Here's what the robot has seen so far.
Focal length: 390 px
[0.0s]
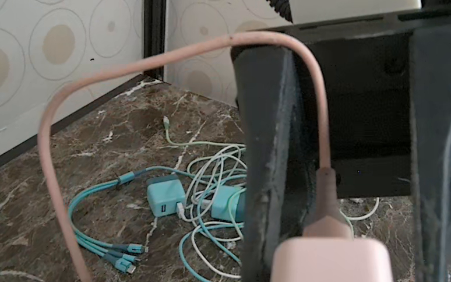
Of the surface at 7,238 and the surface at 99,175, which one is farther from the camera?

the surface at 99,175

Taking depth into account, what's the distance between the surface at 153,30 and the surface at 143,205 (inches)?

15.9 in

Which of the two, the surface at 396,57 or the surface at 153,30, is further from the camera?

the surface at 153,30

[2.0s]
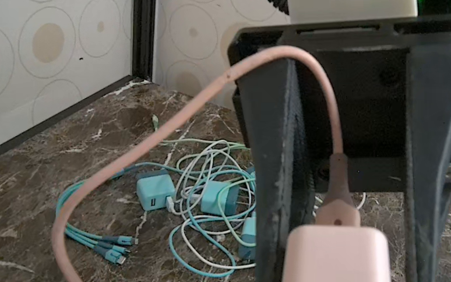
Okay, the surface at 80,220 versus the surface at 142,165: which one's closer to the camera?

the surface at 80,220

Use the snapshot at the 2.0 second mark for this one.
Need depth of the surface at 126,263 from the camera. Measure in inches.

19.0 in

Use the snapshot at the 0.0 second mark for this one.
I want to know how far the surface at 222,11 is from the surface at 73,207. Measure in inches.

17.1 in

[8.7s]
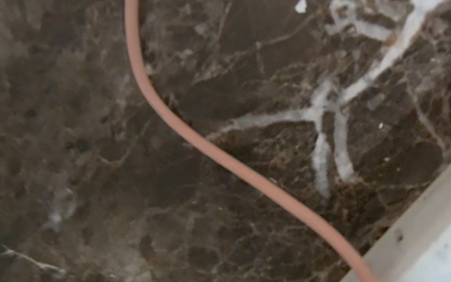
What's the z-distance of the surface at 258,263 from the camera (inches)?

5.3 in

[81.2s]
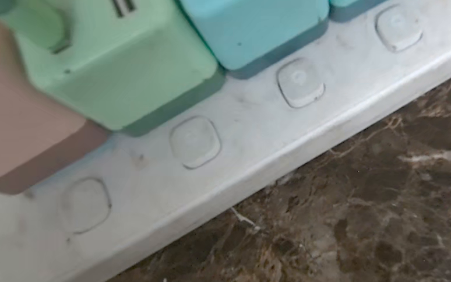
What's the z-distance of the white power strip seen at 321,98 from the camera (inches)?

5.3 in

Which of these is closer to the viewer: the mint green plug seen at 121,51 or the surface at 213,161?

the mint green plug seen at 121,51

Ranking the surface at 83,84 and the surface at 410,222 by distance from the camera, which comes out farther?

the surface at 410,222

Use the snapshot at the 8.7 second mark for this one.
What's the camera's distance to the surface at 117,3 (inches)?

5.6 in

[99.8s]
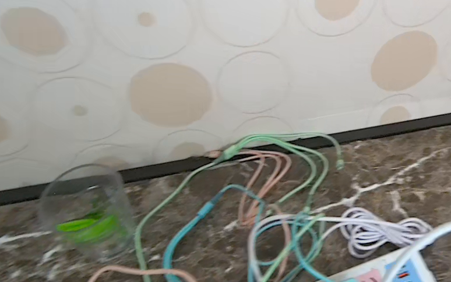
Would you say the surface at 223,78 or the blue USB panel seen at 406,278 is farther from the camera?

the surface at 223,78

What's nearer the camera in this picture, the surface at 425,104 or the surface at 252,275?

the surface at 252,275

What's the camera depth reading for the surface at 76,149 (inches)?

24.3 in

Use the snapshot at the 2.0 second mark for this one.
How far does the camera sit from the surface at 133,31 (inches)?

33.9 in

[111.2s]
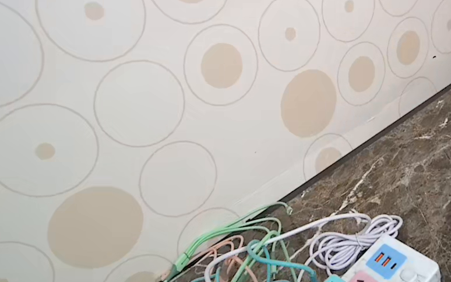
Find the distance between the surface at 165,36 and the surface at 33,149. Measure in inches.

7.4 in

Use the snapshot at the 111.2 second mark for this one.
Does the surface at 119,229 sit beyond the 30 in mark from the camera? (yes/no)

no

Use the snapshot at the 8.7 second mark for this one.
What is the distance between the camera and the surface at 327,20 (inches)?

4.6 in

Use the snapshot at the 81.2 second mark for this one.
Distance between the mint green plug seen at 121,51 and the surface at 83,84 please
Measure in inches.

0.5 in

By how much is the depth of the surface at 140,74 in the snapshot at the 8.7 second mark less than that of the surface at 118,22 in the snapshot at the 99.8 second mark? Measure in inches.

13.4 in

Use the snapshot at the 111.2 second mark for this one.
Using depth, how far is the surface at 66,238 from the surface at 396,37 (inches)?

22.4 in

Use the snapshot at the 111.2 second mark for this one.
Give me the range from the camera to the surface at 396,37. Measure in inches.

25.2 in

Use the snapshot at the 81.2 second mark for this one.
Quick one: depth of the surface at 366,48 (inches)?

5.3 in

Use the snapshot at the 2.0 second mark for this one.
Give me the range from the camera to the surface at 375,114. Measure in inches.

5.8 in

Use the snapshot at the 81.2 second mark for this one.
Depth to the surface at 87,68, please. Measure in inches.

4.4 in

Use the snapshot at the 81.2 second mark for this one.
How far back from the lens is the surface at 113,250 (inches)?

5.7 in

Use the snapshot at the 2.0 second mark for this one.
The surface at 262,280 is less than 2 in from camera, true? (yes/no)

no

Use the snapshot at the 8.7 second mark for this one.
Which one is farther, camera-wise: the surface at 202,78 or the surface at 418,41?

the surface at 202,78

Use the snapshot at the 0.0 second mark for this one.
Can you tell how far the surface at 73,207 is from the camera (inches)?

21.2 in

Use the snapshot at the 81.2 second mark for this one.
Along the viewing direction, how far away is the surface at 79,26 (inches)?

4.4 in

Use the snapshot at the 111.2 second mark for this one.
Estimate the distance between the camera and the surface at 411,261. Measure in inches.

15.1 in

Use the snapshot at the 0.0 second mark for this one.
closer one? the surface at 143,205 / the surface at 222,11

the surface at 143,205

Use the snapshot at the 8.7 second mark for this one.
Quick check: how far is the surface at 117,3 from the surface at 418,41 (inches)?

3.9 in

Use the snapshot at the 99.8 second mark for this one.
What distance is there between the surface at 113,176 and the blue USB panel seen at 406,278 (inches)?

14.0 in

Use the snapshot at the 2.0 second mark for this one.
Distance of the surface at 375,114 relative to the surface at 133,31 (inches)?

30.5 in

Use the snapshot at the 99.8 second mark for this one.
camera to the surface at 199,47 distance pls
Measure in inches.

19.9 in

